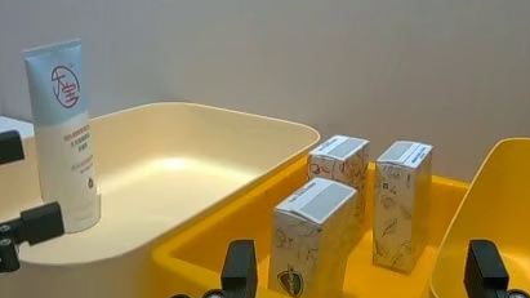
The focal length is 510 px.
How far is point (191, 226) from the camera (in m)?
0.360
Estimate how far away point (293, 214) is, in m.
0.321
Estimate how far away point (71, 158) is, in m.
0.457
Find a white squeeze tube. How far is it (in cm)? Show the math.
Location: (52, 65)
Opposite edges: (52, 45), (74, 231)
Span in pixels = sqrt((74 - 52)**2 + (231 - 45)**2) = 187 px
Actual span ~ 17.4 cm
Depth = focal length * actual span / span in pixels = 510 * 17.4 / 187 = 47.5 cm
